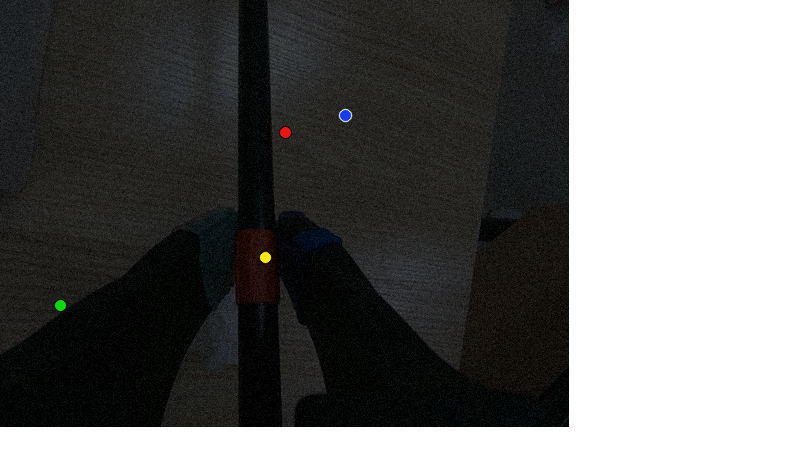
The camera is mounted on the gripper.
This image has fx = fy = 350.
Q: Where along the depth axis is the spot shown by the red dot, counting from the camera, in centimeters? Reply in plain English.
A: The estimated depth of the spot shown by the red dot from the camera is 24.9 cm.
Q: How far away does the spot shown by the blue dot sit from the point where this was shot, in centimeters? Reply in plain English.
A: The depth of the spot shown by the blue dot is 26.5 cm.
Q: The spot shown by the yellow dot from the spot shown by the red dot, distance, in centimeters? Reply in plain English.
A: The vector from the spot shown by the yellow dot to the spot shown by the red dot has a length of 15.7 cm.
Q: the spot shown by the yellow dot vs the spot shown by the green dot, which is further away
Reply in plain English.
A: In terms of distance to the camera, between the spot shown by the yellow dot and the spot shown by the green dot the larger belongs to the spot shown by the green dot.
